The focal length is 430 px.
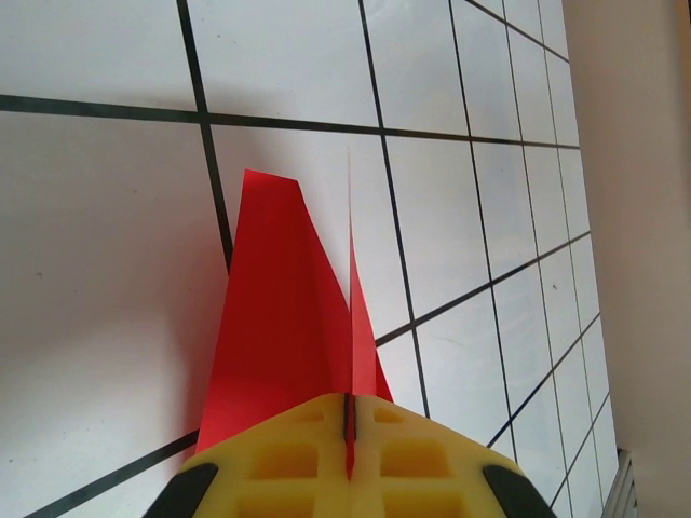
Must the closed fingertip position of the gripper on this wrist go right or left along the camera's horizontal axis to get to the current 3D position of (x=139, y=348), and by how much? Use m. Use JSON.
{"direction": "left", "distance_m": 0.060}

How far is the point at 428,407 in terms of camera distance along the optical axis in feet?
0.748

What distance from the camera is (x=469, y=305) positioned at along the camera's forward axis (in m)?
0.270

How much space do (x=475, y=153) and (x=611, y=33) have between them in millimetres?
381

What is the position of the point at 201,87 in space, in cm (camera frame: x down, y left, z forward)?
(-5.8, 4.7, 14.2)

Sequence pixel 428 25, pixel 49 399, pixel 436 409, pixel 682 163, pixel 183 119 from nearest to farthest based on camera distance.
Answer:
pixel 49 399
pixel 183 119
pixel 436 409
pixel 428 25
pixel 682 163

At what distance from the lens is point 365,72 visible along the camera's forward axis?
208 millimetres

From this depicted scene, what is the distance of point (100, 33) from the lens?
0.120 meters

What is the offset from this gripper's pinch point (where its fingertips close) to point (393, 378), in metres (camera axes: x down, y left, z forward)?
(0.023, -0.023, 0.114)

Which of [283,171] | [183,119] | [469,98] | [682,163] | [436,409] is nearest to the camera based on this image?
[183,119]

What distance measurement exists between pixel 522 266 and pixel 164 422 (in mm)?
295

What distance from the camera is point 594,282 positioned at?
50.5cm

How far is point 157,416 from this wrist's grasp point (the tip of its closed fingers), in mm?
65

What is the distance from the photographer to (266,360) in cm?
14.8

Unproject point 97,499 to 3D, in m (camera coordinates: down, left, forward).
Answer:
(0.063, 0.065, 0.111)

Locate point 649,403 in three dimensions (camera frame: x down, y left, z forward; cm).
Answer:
(18.5, -40.0, 55.2)

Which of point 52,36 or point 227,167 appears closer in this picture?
point 52,36

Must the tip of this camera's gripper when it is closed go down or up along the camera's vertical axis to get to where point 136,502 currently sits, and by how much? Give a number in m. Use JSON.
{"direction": "down", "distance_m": 0.033}

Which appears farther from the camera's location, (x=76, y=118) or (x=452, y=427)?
(x=452, y=427)

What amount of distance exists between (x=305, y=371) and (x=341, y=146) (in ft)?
0.326

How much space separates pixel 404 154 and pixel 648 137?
445 millimetres

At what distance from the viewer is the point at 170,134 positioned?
0.133m

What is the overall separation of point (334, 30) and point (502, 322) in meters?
0.221

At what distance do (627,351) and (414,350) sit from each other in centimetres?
47.7

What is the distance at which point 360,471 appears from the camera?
0.062m

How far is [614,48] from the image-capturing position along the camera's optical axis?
20.18 inches
